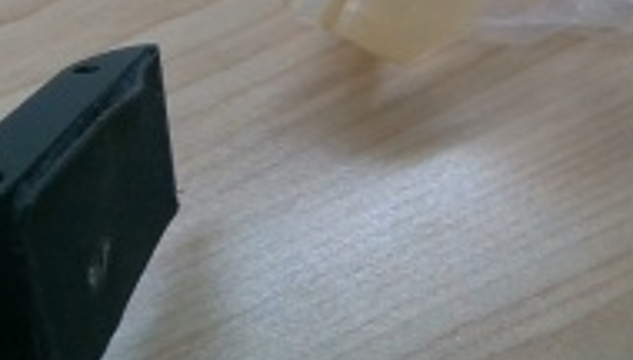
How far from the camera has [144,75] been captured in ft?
0.313

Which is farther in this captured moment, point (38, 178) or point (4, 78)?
point (4, 78)

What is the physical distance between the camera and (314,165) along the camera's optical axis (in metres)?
0.130

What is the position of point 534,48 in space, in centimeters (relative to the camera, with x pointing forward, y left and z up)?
(14.0, -4.4, 2.6)

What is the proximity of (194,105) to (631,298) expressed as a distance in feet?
0.276

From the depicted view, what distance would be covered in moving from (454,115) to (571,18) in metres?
0.029

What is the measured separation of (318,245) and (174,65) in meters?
0.045

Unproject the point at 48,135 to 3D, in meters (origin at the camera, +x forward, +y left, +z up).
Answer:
(0.079, 0.028, 0.005)

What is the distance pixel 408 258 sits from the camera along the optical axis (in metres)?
0.123

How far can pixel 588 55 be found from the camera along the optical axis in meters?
0.139

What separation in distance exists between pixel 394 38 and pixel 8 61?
0.244ft

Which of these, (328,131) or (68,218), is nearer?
(68,218)

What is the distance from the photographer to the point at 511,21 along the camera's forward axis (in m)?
0.117

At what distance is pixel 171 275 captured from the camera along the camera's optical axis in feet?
0.404

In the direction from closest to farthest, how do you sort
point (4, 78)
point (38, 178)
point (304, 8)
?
point (38, 178)
point (304, 8)
point (4, 78)

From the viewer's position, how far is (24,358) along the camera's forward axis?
0.250 feet

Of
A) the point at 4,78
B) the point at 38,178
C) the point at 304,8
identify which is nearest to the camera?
the point at 38,178

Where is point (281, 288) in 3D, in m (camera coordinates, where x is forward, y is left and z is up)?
(0.121, 0.005, -0.017)

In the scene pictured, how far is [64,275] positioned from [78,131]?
0.050 feet

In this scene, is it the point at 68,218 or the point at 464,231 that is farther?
the point at 464,231

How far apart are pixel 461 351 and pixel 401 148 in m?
0.037

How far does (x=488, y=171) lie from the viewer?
12.9cm

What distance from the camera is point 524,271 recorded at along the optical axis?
12.1cm
